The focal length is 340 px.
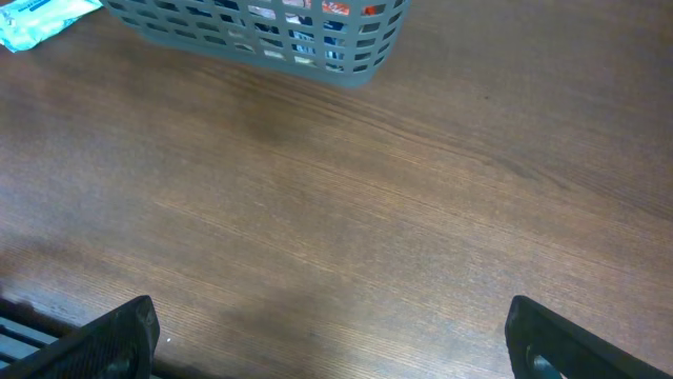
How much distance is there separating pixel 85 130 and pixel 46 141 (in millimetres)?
46

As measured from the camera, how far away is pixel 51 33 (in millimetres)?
443

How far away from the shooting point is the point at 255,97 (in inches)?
16.93

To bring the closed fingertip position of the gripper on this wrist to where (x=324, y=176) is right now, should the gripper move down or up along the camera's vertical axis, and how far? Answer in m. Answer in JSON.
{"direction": "up", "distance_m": 0.049}

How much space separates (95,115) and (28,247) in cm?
16.7

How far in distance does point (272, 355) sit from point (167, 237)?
17.0cm

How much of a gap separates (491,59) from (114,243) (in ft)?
1.69

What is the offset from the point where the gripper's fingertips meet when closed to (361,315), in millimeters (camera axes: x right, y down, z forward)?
(29, 96, 257)

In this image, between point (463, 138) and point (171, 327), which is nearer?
point (171, 327)

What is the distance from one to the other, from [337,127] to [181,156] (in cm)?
18.9

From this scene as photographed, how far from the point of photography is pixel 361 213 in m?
0.39

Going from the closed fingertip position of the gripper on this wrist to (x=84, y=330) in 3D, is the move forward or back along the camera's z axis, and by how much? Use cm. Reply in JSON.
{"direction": "back", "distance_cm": 2.3}

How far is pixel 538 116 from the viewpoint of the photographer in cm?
42.9

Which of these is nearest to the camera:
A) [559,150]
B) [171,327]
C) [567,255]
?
[171,327]

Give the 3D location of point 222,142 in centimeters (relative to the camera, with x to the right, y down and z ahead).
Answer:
(-13.4, -5.5, 41.0)

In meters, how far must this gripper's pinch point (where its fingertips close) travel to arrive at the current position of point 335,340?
0.28

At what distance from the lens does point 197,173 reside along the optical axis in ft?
1.30

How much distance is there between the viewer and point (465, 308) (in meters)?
0.36

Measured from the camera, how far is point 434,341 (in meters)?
0.34

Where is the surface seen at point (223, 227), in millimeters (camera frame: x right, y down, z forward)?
(-122, 44, 378)

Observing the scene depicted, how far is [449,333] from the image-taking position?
348mm

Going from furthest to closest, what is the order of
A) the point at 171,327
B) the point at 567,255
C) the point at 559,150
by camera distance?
the point at 559,150
the point at 567,255
the point at 171,327

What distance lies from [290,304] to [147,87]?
1.063 ft

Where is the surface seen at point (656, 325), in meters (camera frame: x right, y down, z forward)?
(0.337, 0.143, 0.353)

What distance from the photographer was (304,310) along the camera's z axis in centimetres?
35.3

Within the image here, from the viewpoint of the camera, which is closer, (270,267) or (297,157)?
(270,267)

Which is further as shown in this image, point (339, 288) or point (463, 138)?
point (463, 138)
